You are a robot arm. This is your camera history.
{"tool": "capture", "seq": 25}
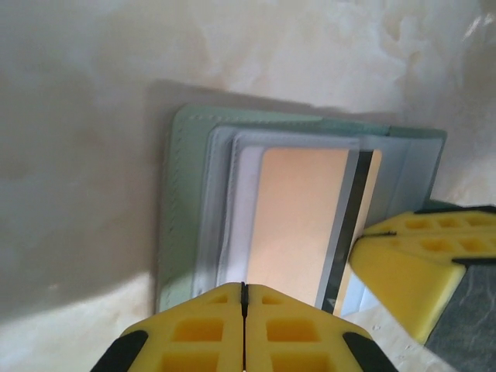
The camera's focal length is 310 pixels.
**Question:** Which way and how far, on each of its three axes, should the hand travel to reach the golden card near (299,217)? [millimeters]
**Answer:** Right by 20 mm, then up by 12 mm, then forward by 29 mm

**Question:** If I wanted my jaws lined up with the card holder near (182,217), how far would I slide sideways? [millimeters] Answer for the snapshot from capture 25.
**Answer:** Left by 19 mm

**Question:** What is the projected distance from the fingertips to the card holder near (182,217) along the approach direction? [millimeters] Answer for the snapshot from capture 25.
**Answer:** About 9 mm

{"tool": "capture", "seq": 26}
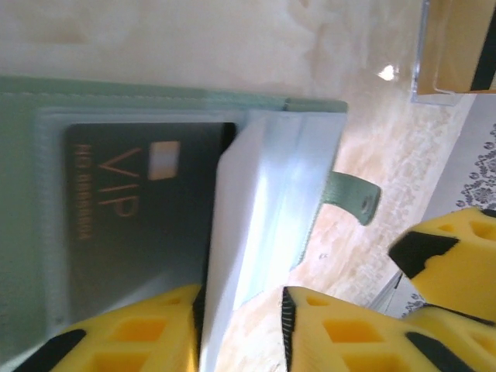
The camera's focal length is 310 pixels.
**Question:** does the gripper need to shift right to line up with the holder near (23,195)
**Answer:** No

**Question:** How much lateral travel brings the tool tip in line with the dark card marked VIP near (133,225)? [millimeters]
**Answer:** Left by 33 mm

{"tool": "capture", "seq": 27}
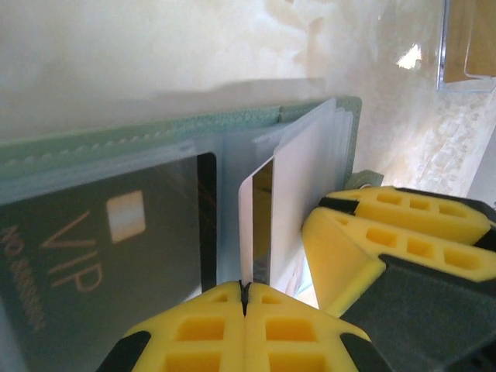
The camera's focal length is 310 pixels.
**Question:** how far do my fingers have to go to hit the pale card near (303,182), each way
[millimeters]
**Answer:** Right by 21 mm, then up by 25 mm, then forward by 33 mm

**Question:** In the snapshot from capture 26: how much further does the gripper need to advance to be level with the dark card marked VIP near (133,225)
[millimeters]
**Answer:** About 5 mm

